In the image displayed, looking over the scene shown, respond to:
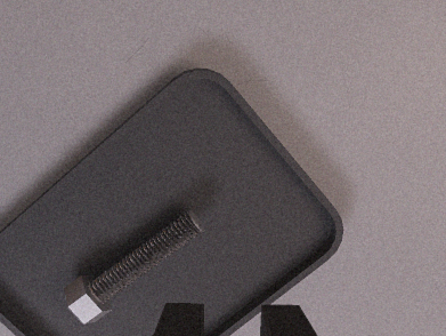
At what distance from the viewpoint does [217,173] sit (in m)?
0.256

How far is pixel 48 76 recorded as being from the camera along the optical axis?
243 millimetres

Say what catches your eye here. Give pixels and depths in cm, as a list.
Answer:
- bolt [98,289]: 25.1 cm
- tray [137,199]: 25.7 cm

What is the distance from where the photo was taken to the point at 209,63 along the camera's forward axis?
24.7cm

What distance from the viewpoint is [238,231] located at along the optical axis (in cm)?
26.4

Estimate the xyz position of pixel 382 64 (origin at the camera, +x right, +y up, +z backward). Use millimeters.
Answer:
(68, 44, -253)

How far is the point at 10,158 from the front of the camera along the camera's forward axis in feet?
0.822

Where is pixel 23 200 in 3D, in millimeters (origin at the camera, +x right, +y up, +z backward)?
(-90, -15, -256)

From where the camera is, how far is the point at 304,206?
263mm

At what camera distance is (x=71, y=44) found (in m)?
0.241

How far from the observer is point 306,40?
24.8cm
